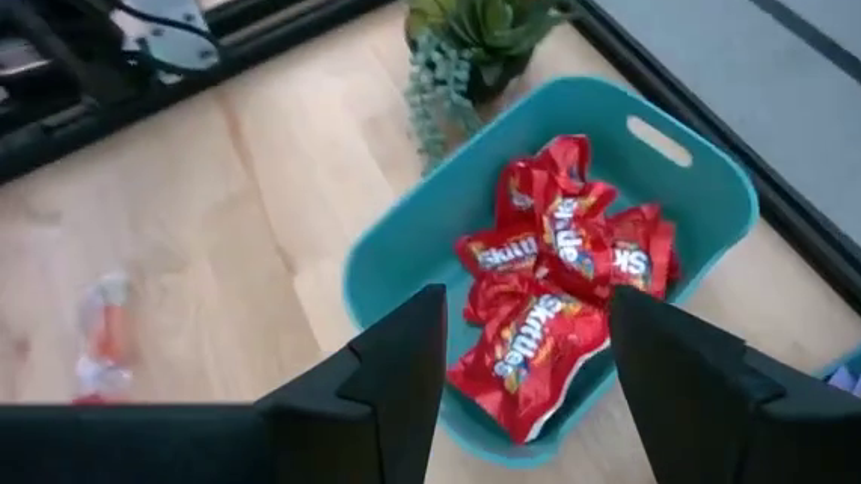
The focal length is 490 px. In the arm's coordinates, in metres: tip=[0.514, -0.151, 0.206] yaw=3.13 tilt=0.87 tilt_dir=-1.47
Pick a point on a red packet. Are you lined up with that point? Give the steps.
Red packet: pixel (514, 373)
Spot straight below the gripper: (543, 405)
Gap right in the picture ≈ -0.015 m
Gap up in the picture ≈ 0.018 m
Picture right, in the arm's axes = (cos(yaw), sin(yaw)) = (cos(3.13), sin(3.13)) = (-1.000, 0.012)
Picture up, in the arm's axes = (-sin(yaw), cos(yaw)) = (-0.012, -1.000)
Move = gap right × picture right + gap up × picture up = -0.015 × (-1.000, 0.012) + 0.018 × (-0.012, -1.000) = (0.015, -0.018) m
Goal = tip + move = (0.514, -0.151) + (0.015, -0.018) = (0.529, -0.169) m
Distance to move = √(0.015² + (-0.018)²) = 0.023 m
Lined up (within 0.02 m)? 0.023 ≥ 0.02, so no
